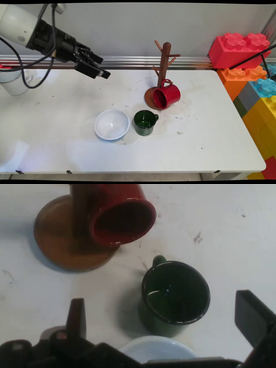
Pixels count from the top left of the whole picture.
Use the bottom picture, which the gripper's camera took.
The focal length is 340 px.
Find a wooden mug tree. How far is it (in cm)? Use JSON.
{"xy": [76, 197], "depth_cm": 46.8}
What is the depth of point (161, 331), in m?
0.471
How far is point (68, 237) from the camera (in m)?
0.556
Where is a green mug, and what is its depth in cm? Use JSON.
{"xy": [176, 294], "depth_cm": 48.7}
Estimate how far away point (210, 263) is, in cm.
56.1
